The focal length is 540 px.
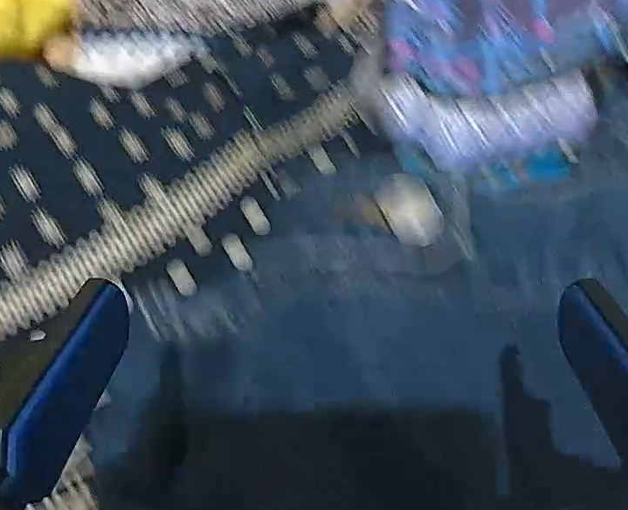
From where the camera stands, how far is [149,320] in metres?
0.202

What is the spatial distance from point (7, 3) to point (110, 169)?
0.476ft

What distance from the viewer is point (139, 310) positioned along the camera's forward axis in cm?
20.7

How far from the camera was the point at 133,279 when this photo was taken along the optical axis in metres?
0.216

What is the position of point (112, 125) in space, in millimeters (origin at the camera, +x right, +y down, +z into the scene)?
(-99, -59, 244)

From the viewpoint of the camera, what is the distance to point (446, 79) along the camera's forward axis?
27.1 centimetres

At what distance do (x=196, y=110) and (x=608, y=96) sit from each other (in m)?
0.201

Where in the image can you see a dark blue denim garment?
(458, 336)

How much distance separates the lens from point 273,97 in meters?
0.271

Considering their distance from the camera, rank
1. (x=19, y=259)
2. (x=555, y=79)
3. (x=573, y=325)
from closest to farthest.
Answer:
(x=573, y=325)
(x=19, y=259)
(x=555, y=79)

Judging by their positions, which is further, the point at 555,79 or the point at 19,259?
the point at 555,79

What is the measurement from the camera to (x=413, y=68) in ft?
0.895

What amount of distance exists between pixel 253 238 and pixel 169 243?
36 millimetres

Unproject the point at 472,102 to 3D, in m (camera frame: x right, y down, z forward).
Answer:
(0.083, -0.078, 0.264)

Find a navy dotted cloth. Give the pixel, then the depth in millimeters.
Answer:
(131,167), 236 millimeters

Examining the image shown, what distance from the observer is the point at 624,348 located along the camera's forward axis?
0.084 m

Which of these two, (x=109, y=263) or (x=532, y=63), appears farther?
(x=532, y=63)

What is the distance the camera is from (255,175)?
0.793 feet

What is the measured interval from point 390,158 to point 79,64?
203mm
